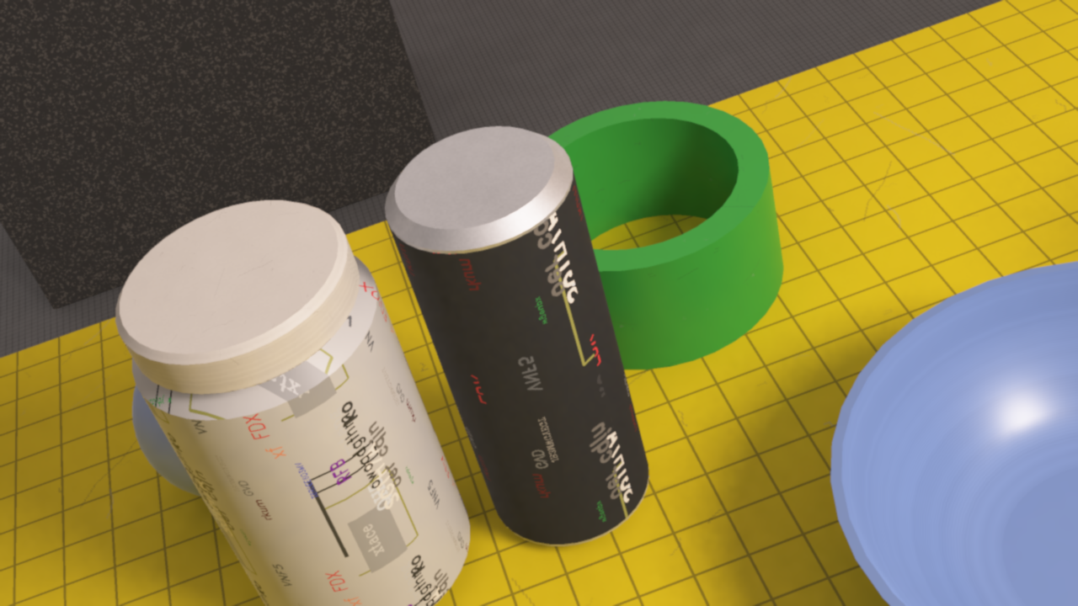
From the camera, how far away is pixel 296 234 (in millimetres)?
389

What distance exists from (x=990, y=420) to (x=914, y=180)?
0.465 feet

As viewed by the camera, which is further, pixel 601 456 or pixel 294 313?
pixel 601 456

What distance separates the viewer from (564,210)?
14.84 inches

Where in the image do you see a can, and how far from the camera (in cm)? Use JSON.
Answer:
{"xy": [522, 330], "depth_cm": 38.8}

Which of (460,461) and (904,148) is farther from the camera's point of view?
(904,148)

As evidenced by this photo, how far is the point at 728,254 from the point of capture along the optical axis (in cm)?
48.3

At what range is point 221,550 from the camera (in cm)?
48.7

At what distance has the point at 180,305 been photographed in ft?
1.24

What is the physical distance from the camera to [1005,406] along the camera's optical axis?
0.44 metres

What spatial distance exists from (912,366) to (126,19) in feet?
4.42

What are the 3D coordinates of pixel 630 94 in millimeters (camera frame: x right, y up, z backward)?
(122, 278, -1880)

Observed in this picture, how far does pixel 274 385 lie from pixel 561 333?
8.0 centimetres

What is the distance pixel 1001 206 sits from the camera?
20.79 inches

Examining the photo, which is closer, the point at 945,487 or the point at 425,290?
the point at 425,290

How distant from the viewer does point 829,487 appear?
44.9cm

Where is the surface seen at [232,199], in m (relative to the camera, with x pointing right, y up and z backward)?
(-0.386, 0.130, -1.777)

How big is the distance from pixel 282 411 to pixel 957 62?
361 millimetres
